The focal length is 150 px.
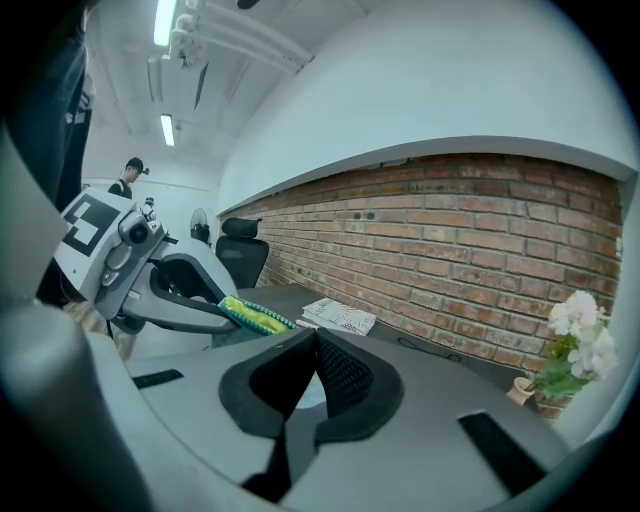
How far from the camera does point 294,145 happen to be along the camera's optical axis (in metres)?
0.88

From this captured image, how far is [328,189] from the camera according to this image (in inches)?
32.99

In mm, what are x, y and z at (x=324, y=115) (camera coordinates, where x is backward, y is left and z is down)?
(-676, -29, -783)

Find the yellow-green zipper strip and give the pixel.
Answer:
[255, 315]

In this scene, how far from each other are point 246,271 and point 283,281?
29.8 centimetres

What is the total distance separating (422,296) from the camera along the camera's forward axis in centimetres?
48.3

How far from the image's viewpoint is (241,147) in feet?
7.02

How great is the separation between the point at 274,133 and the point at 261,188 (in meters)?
0.55

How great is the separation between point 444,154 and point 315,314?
0.78 m

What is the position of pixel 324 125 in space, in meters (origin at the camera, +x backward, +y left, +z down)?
(-0.677, -0.028, -0.701)

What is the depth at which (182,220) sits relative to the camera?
124.82 inches

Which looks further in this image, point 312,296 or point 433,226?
point 312,296

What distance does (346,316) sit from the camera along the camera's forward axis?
0.55m

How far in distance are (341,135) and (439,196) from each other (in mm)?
500

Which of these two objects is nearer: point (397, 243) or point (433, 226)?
point (433, 226)

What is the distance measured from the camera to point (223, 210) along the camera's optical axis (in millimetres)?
2723

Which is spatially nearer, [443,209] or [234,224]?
[443,209]

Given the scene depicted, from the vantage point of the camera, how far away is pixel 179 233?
3.17 metres
